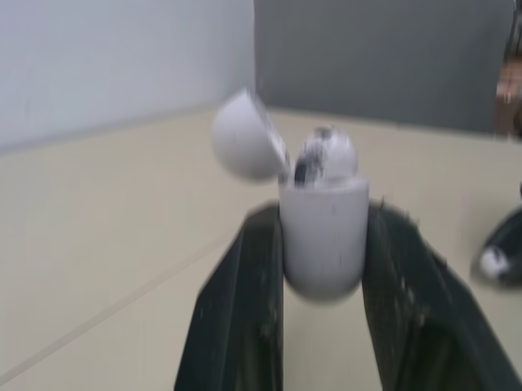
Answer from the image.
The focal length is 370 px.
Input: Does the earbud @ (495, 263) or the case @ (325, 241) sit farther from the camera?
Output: The earbud.
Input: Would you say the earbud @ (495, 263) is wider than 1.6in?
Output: No.
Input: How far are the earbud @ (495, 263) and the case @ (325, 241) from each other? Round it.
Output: 8in.
